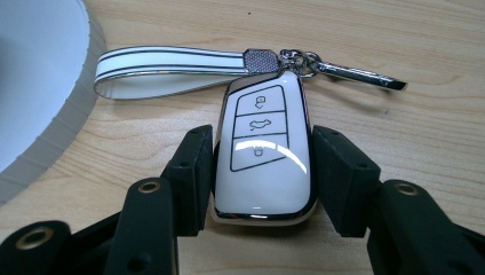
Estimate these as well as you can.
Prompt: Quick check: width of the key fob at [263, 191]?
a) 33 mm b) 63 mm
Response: a) 33 mm

